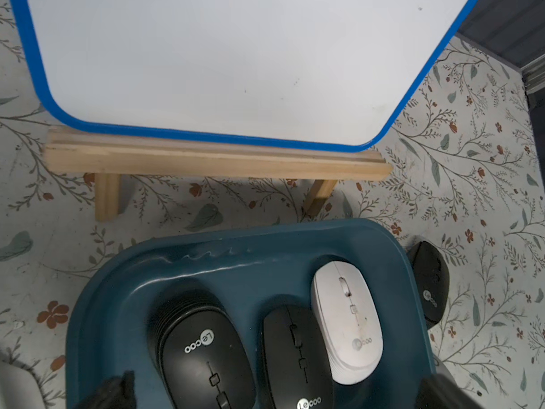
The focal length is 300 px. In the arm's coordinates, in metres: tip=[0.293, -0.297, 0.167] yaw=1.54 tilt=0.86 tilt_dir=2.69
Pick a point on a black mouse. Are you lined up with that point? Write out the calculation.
Black mouse: at (205, 366)
Going straight down, the gripper lands at: (193, 351)
Offset right in the image ≈ 0.009 m
Offset up in the image ≈ -0.010 m
Image right, in the arm's axes = (cos(yaw), sin(yaw)) = (cos(1.54), sin(1.54)) = (0.031, 1.000)
Image up, in the arm's axes = (-sin(yaw), cos(yaw)) = (-1.000, 0.031)
Move = offset right * image right + offset up * image up = 0.009 * (0.031, 1.000) + (-0.010) * (-1.000, 0.031) = (0.010, 0.009) m
Target = tip + move = (0.293, -0.297) + (0.010, 0.009) = (0.303, -0.288) m
Distance to move = sqrt(0.010^2 + 0.009^2) = 0.013 m
Lined up (within 0.02 m)? 0.013 < 0.02, so yes
